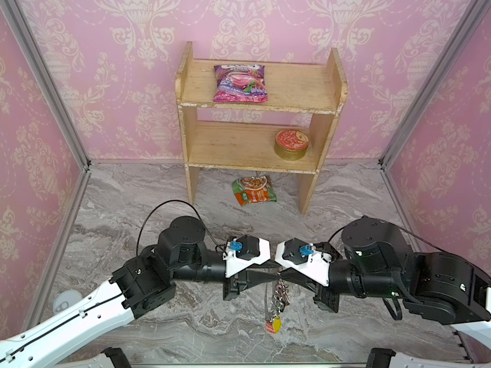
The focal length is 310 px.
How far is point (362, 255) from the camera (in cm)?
41.8
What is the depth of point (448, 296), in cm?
37.8
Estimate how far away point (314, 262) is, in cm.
47.4
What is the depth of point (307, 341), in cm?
81.4
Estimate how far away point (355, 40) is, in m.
0.908
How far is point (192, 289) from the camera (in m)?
0.905
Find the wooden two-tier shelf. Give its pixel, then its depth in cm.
(319, 92), 79.6 cm
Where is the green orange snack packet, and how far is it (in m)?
(249, 189), 1.127 m
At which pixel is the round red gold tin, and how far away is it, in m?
(291, 145), 0.930 m
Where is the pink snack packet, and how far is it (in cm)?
(235, 83), 76.9 cm
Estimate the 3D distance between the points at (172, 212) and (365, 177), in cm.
73.8
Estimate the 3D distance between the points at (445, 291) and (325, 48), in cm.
76.9
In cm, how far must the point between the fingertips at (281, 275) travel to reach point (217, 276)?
13.1
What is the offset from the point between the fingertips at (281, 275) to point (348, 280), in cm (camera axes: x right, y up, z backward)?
7.8, 2.2, 11.5
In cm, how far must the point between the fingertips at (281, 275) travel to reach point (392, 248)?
23.4
